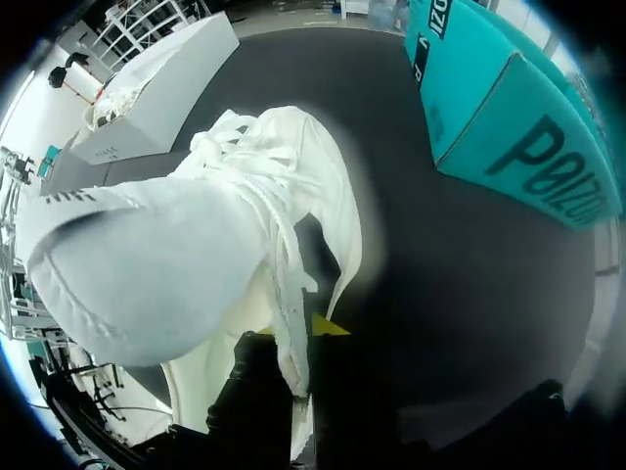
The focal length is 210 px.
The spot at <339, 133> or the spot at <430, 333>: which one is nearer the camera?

spot at <430, 333>

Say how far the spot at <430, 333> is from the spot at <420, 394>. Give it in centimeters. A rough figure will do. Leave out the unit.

7

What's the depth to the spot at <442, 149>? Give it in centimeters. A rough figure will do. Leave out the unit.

15

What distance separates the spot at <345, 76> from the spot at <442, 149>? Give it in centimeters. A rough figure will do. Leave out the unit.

16

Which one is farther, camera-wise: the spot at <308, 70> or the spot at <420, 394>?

spot at <308, 70>

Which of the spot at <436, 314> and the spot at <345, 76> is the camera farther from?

spot at <345, 76>

